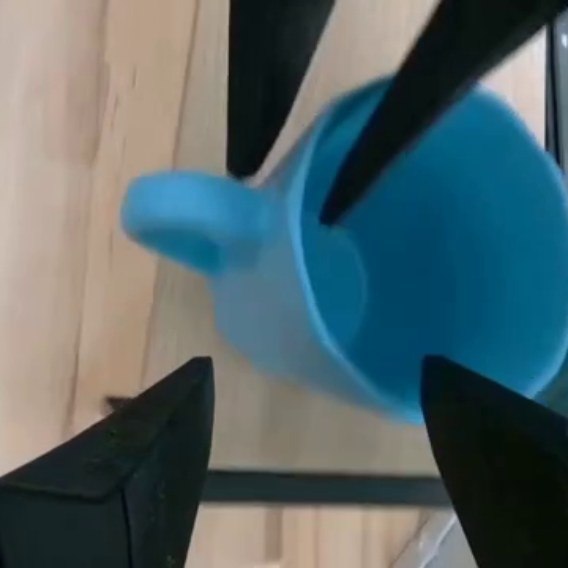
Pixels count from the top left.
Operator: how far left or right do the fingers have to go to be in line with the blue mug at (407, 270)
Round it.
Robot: Right by 3cm.
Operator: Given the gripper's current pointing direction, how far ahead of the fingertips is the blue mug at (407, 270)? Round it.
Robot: Approximately 7cm.
